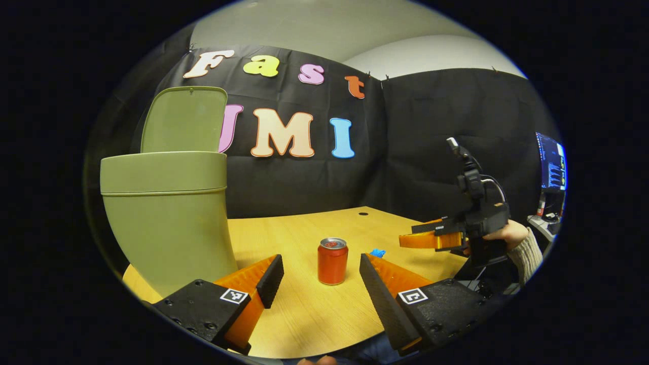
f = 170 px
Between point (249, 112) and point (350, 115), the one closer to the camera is point (249, 112).
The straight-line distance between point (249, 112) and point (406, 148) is 0.905 metres.
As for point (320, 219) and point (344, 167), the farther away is point (344, 167).
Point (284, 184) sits 0.768 metres from the camera.
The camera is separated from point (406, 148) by 0.856 metres.
